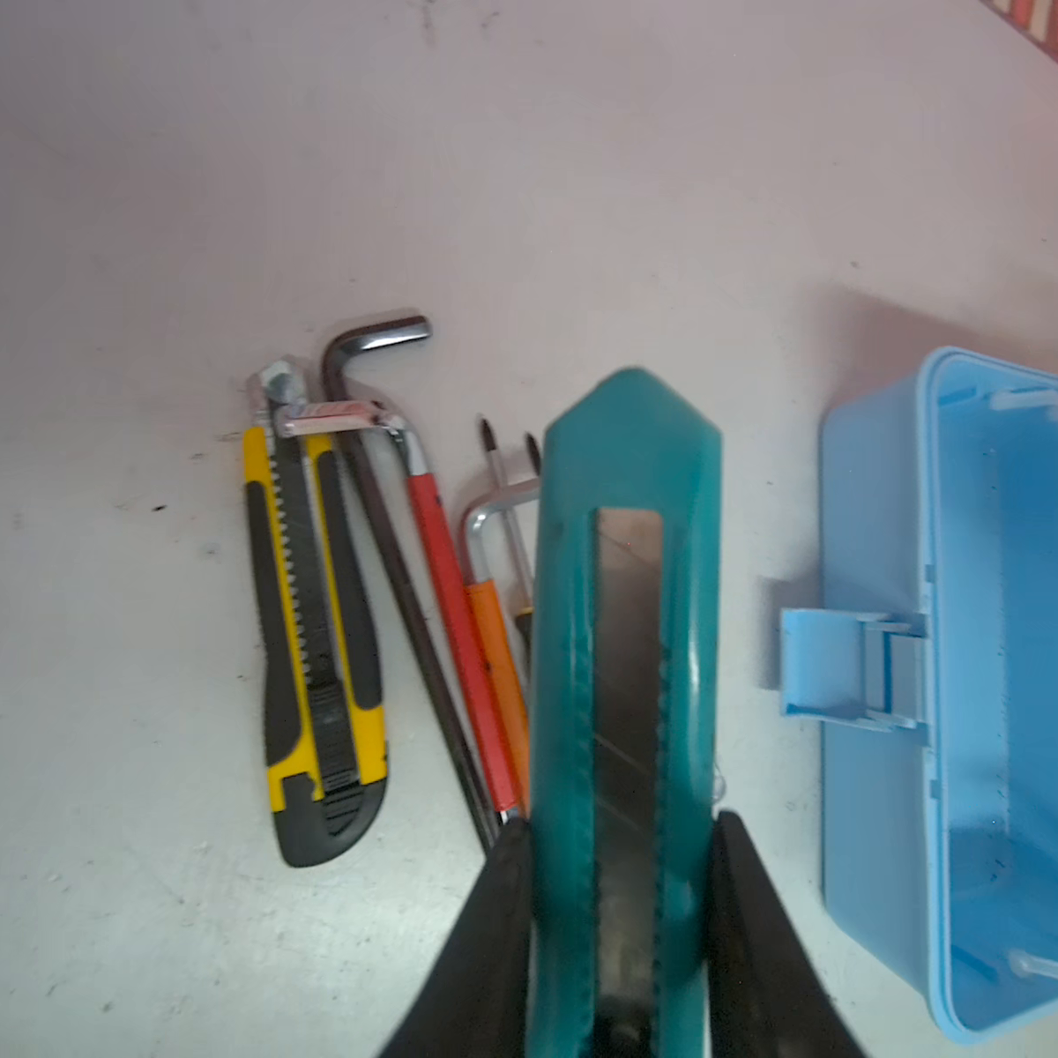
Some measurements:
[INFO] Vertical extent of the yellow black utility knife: 2 cm
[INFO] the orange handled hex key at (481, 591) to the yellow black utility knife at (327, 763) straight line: 8 cm
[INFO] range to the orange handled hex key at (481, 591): 24 cm
